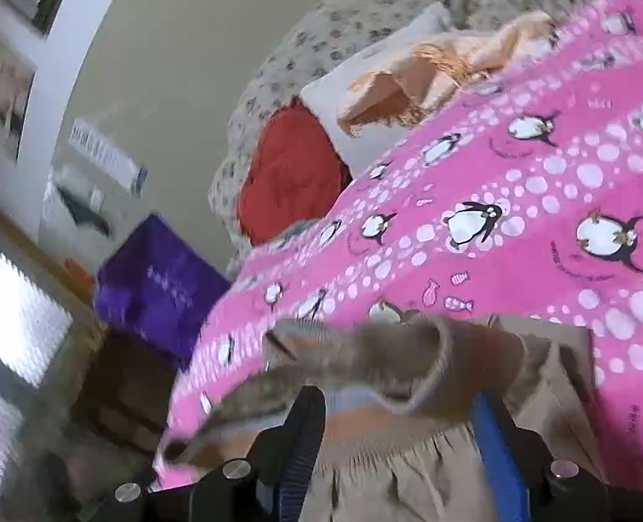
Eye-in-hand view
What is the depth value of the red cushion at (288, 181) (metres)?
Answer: It's roughly 0.954 metres from the lens.
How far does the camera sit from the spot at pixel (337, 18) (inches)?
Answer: Roughly 32.6 inches.
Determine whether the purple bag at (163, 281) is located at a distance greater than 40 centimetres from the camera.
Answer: Yes.
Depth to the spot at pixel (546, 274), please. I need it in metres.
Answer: Roughly 0.225 metres.
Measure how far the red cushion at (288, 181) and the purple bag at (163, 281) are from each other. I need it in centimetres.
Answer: Around 39.1 centimetres, point to point.
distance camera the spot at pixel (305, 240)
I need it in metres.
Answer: 0.648 metres.
